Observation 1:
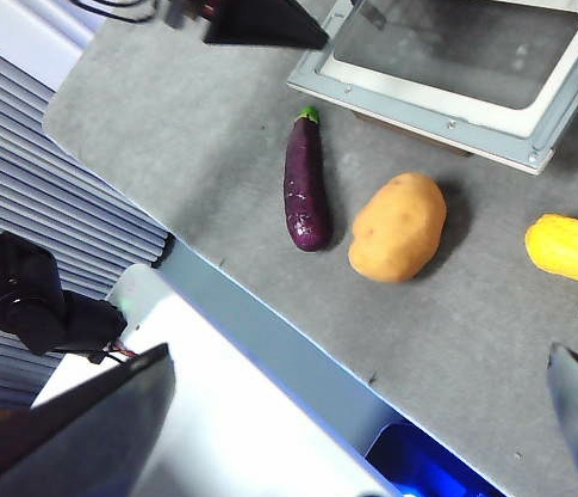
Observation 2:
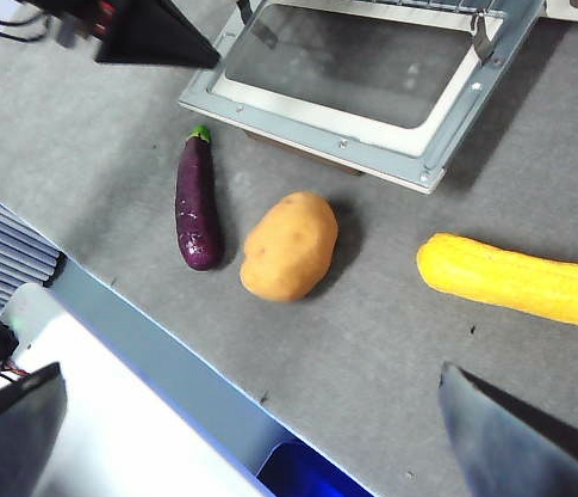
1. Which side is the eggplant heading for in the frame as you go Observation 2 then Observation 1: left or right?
right
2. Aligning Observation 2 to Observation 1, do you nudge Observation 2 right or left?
right
